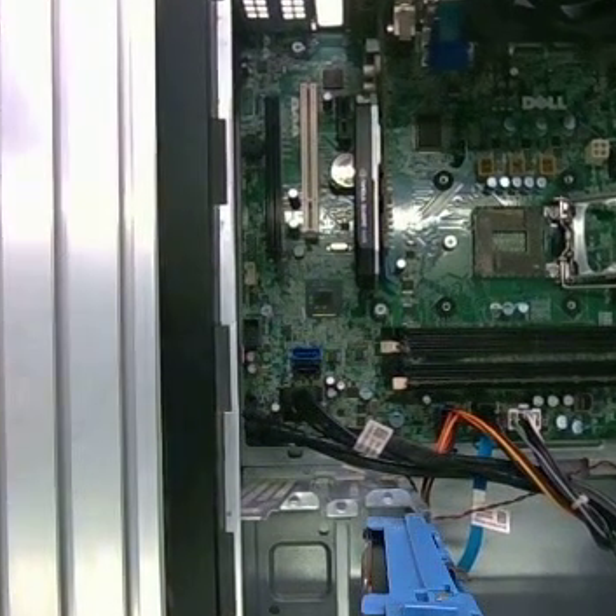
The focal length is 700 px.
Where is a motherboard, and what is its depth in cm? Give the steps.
Pixel: (407, 295)
Endpoints: (446, 70), (446, 407)
Apparent size = 407 - 70 = 337 px
Real size ≈ 20.1 cm
Distance = focal length · real size / apparent size = 700 · 20.1 / 337 = 41.8 cm
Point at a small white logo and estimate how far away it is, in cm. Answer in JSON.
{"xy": [531, 103], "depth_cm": 41.0}
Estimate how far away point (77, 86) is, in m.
0.42
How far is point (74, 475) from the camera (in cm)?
42.0
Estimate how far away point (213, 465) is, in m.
0.25
